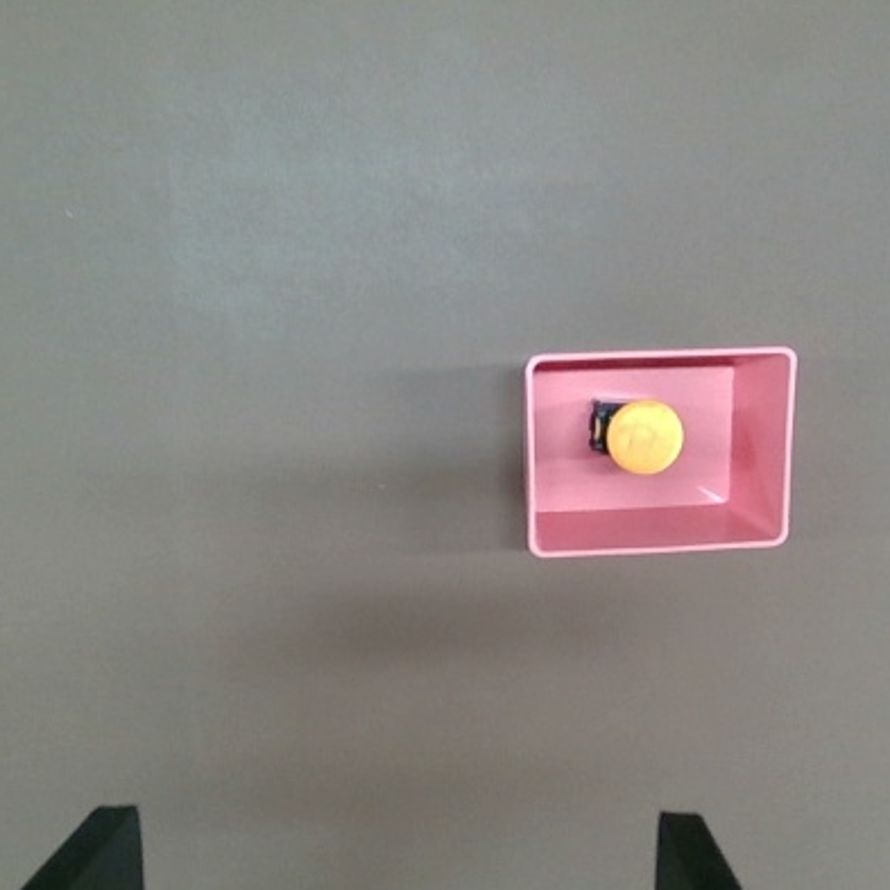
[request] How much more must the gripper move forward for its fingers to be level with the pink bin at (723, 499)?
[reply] approx. 0.387 m
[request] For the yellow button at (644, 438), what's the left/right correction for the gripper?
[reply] right by 0.106 m
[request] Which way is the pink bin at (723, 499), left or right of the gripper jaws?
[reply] right
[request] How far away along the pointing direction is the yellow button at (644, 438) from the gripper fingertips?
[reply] approx. 0.298 m
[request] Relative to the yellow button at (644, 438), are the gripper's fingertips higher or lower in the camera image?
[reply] lower
